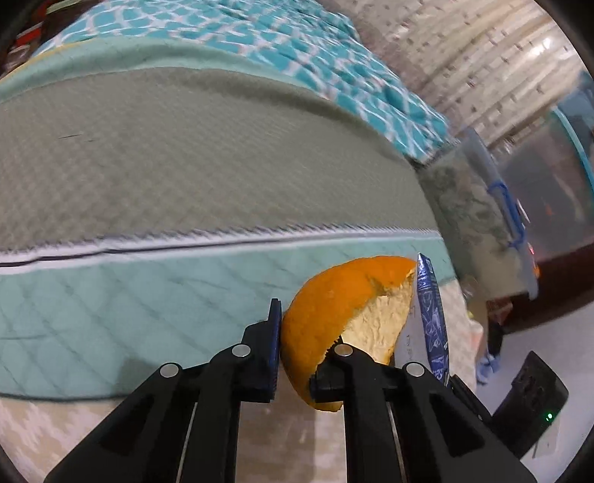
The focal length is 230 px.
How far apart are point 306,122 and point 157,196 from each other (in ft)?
0.742

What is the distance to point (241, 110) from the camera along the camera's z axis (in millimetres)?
235

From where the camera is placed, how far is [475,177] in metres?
0.432

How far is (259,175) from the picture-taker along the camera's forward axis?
205 millimetres

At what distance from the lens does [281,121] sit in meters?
0.263

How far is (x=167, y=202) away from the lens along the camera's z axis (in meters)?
0.146

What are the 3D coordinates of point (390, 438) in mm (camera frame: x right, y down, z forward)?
(24, 49, 39)

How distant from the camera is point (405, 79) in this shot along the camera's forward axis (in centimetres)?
99.7

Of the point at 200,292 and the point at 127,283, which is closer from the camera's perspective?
the point at 127,283

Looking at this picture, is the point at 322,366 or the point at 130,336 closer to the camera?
the point at 322,366

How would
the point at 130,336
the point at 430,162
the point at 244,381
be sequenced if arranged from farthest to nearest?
the point at 430,162 → the point at 130,336 → the point at 244,381

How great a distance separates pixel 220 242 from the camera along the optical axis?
157mm

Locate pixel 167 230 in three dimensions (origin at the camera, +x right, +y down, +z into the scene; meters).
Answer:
(-0.087, -0.008, 0.138)

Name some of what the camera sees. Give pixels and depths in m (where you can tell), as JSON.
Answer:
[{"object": "orange peel", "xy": [335, 310], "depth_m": 0.085}, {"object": "turquoise patterned blanket", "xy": [297, 53], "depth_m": 0.386}, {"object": "blue latch", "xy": [514, 216]}, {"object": "carton", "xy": [429, 319], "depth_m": 0.150}, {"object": "grey quilted stretch", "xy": [183, 160], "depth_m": 0.168}]

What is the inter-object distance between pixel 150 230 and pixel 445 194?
62.9cm

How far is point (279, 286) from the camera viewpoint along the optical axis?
0.167 metres

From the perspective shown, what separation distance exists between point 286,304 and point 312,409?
0.083 m

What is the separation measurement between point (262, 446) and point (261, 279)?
119mm
